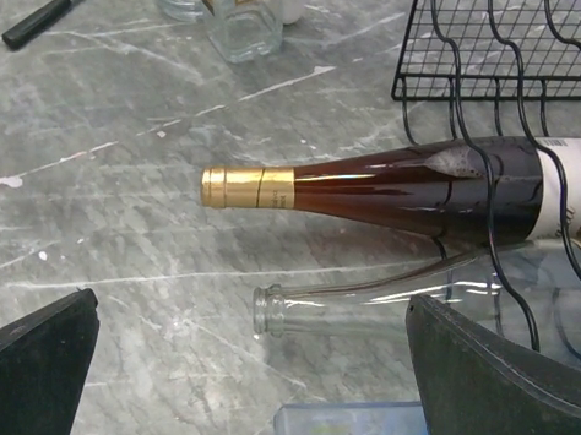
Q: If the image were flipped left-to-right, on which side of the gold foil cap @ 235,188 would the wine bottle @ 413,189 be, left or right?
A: left
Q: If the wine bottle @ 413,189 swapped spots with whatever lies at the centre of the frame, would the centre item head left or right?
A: right
